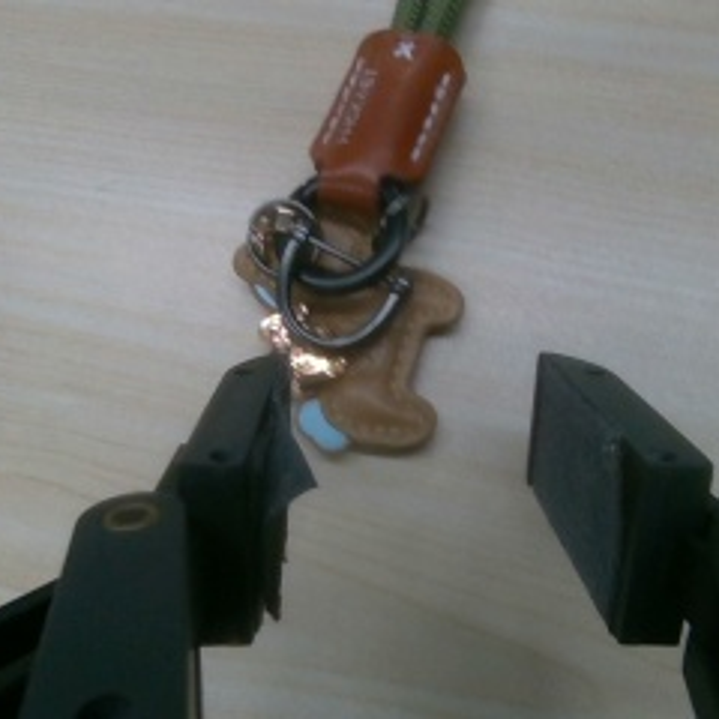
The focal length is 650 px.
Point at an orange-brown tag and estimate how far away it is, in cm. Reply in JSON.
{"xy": [378, 139], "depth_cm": 13.1}
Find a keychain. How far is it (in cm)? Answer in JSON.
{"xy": [360, 307], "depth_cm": 13.7}
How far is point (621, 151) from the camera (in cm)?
14.2
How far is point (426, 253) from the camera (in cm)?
14.2
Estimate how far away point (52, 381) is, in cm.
14.6
